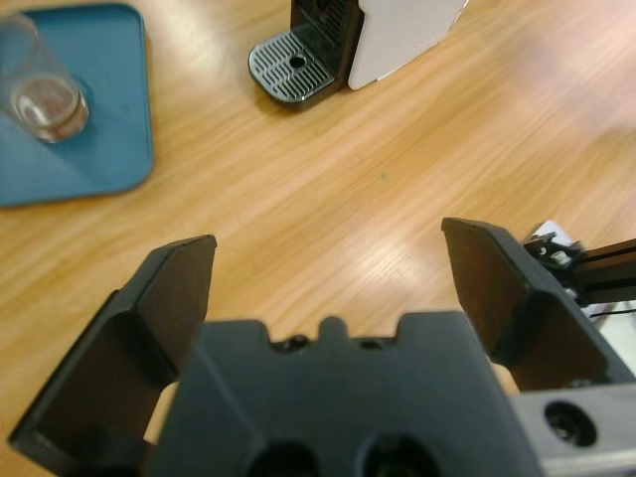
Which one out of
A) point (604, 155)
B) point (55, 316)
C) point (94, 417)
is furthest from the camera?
point (604, 155)

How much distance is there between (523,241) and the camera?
1.167ft

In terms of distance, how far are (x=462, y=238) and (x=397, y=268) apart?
0.223m

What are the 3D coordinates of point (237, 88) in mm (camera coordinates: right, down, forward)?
(-102, -196, 342)

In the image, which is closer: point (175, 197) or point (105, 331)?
point (105, 331)

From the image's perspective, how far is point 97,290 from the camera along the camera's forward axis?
0.275 metres

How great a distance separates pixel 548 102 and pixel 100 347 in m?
0.560

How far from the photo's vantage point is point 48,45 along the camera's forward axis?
12.41 inches

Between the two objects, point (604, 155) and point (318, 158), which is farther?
point (604, 155)

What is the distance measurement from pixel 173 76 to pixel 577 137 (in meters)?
0.534

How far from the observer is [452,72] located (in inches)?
15.70

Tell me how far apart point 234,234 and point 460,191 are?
271 mm

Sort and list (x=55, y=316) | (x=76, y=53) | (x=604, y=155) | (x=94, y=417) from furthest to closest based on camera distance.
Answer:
1. (x=604, y=155)
2. (x=76, y=53)
3. (x=55, y=316)
4. (x=94, y=417)

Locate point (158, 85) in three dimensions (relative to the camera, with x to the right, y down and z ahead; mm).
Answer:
(-186, -192, 328)

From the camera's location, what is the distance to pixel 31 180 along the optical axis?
0.931 ft

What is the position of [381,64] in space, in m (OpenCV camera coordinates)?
(0.067, -0.229, 0.348)

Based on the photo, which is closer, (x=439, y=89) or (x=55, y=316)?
(x=55, y=316)

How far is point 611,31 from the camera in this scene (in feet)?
1.584

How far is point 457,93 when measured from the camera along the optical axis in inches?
15.41

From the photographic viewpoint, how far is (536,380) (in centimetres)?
7.5

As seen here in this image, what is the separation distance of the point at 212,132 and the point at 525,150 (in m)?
0.394

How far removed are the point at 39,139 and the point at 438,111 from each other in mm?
449

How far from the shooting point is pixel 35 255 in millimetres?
272
